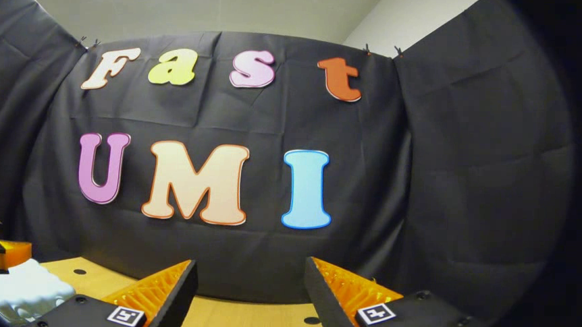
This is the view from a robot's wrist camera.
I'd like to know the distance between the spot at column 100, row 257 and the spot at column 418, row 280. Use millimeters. 1243
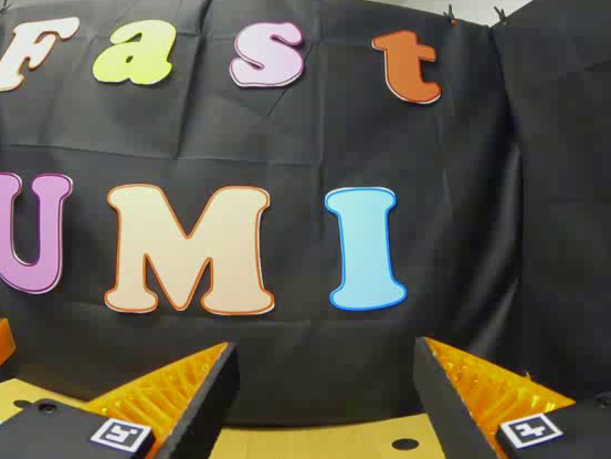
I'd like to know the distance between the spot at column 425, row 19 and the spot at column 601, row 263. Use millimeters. 850
